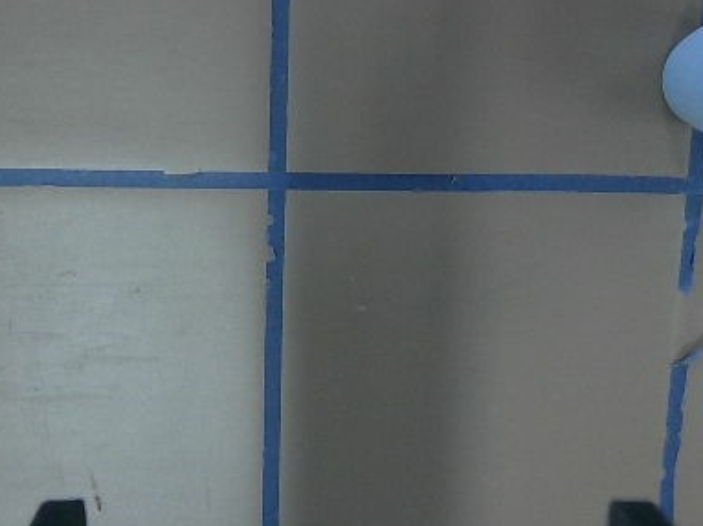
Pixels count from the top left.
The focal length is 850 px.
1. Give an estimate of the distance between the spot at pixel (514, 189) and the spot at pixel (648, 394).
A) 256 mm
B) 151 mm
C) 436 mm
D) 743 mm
B
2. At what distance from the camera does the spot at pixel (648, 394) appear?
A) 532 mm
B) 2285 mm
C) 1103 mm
A
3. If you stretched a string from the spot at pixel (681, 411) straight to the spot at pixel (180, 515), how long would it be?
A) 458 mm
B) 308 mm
B
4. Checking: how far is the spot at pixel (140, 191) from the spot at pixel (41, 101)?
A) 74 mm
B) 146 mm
A
